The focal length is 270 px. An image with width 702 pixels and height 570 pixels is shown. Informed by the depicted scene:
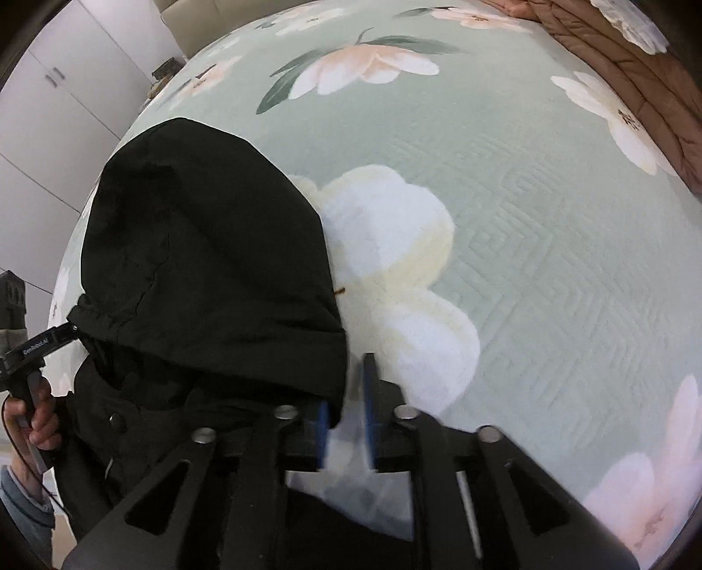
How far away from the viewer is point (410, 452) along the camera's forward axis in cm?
6.8

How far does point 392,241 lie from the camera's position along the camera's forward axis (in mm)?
140

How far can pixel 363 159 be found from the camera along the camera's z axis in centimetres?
16.5

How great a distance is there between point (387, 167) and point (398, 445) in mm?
153

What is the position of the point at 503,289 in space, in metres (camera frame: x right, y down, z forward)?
(0.074, 0.000, 0.116)

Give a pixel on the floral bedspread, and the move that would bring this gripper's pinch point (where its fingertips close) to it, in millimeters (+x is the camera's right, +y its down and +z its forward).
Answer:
(548, 210), offset (115, -83, -8)

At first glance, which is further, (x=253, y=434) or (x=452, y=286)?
(x=452, y=286)

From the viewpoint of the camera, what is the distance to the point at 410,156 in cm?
15.6

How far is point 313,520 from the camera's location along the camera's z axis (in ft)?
0.322

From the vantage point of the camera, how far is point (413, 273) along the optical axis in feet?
0.430

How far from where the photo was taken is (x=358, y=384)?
0.120 m

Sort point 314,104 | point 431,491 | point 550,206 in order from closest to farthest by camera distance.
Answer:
point 431,491, point 550,206, point 314,104

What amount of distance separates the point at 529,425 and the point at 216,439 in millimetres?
127

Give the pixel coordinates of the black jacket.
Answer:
(145, 421)

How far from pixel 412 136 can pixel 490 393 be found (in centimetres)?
16.6

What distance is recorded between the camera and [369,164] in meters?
0.163

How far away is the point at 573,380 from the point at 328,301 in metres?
0.130

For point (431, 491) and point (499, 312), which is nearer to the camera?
point (431, 491)

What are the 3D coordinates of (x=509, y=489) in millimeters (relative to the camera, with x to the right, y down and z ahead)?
(40, 50, 45)
